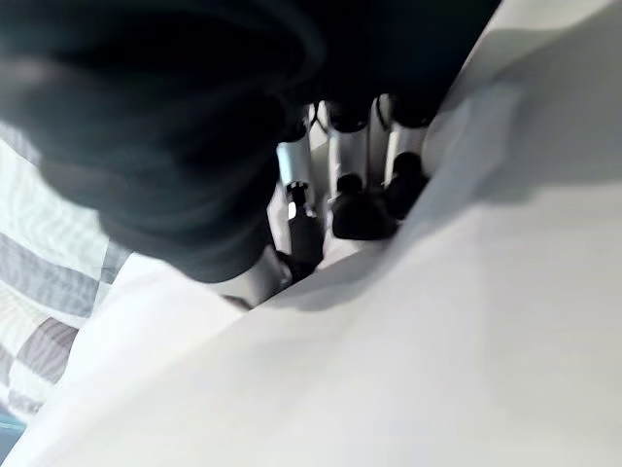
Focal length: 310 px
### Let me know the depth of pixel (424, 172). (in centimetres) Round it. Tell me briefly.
Pixel (424, 172) has a depth from the camera of 10cm.

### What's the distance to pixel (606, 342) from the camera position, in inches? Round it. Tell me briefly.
Pixel (606, 342) has a depth from the camera of 2in.

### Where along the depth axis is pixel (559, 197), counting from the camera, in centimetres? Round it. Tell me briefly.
Along the camera's viewing axis, pixel (559, 197) is 7cm out.

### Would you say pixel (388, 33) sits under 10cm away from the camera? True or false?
true

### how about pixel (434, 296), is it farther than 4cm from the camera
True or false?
true

